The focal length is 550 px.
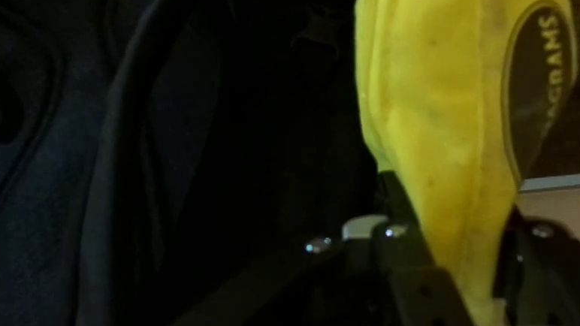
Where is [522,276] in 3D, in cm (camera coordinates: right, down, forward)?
(5.3, 2.6, 12.0)

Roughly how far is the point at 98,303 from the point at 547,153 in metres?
0.32

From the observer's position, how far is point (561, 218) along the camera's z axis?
1.244 ft

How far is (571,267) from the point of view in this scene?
0.10m

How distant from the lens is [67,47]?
0.37 meters

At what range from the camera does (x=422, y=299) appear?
9.3cm

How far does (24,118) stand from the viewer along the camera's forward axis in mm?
373

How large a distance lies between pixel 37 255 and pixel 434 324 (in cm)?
26.4

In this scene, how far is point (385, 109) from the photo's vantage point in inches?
5.30

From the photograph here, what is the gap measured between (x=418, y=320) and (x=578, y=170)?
1.135 feet

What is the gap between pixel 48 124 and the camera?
359mm

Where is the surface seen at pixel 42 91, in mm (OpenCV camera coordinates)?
(-159, -46, 375)

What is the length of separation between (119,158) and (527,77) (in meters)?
0.16

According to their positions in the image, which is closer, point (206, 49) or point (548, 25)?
point (548, 25)

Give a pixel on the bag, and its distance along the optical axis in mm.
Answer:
[37,209], 319 mm

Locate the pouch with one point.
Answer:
[443, 60]

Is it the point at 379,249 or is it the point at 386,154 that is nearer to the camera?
the point at 379,249

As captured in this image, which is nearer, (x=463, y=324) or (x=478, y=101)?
(x=463, y=324)

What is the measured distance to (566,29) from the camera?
125mm
